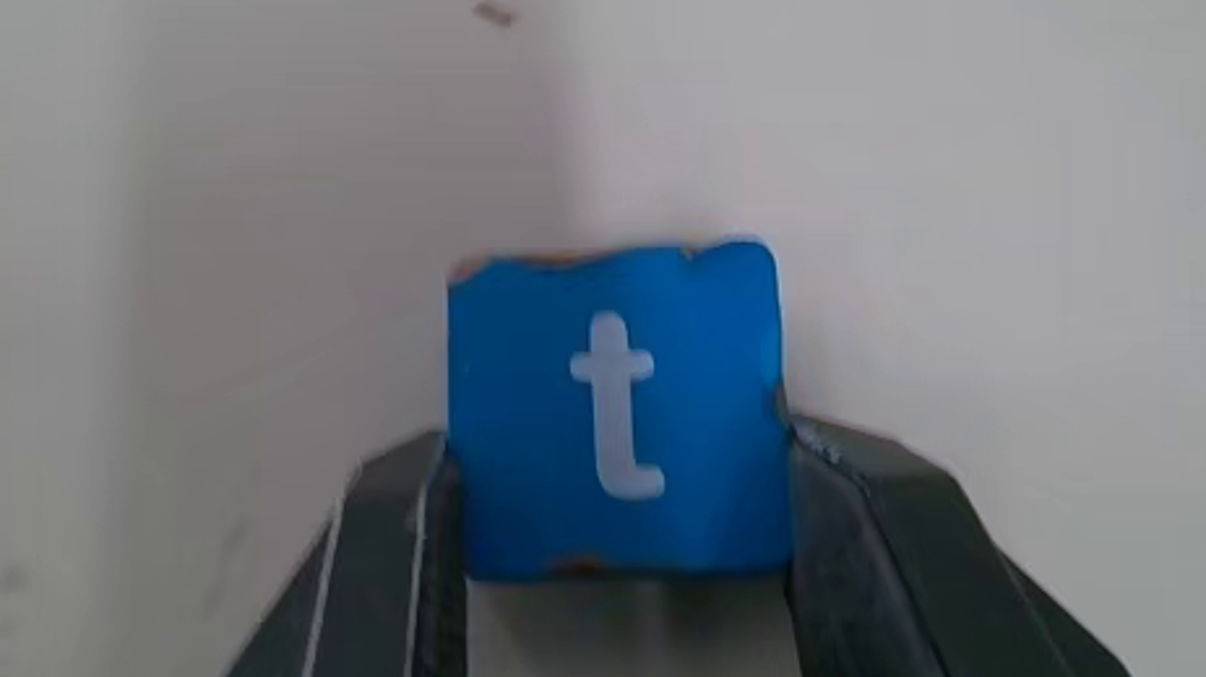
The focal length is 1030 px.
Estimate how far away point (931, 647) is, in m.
0.06
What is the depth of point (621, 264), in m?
0.10
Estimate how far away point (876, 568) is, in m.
0.07
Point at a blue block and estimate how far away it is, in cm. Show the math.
Position in the image: (618, 433)
Edge pixels: (448, 422), (776, 405)
Apparent size = √((776 − 448)² + (422 − 405)²) = 328 px
Actual size ≈ 3.1 cm
Depth = focal length × actual size ÷ apparent size = 1030 × 3.1 ÷ 328 = 9.7 cm
